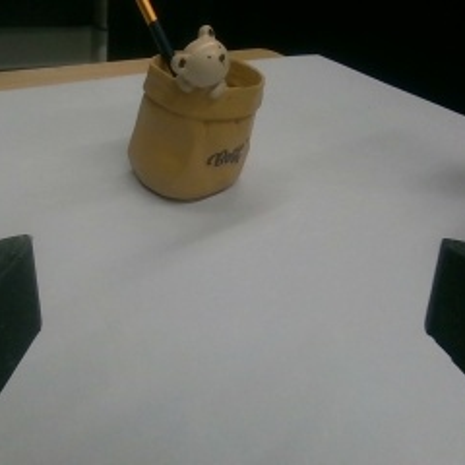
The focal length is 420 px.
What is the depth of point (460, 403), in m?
0.19
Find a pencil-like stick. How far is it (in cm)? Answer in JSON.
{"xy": [163, 43], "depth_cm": 26.6}
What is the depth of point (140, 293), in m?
0.21
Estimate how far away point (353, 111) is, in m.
0.48
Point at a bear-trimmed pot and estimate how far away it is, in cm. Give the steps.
Location: (188, 150)
Edge pixels: (138, 113), (249, 141)
Size in pixels = √((249 − 138)² + (141 − 113)²) = 114 px
Actual size ≈ 7.5 cm
Depth = focal length × actual size / size in pixels = 420 × 7.5 / 114 = 27.6 cm
